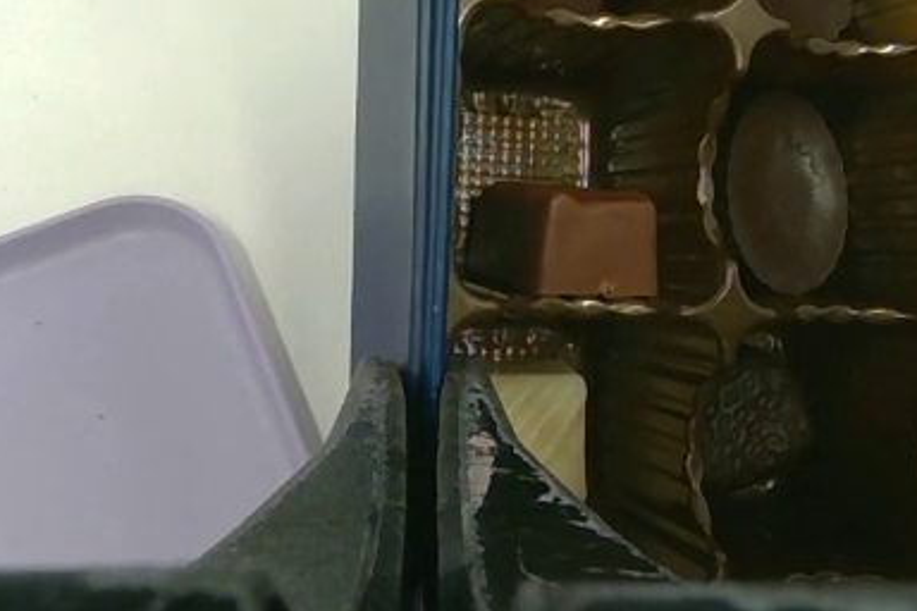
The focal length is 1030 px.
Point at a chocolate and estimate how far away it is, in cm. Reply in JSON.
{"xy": [564, 242], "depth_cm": 15.8}
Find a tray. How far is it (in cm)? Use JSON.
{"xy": [22, 409], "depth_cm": 30.9}
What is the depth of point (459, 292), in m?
0.161
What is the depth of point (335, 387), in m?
0.311
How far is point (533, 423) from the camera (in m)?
0.161
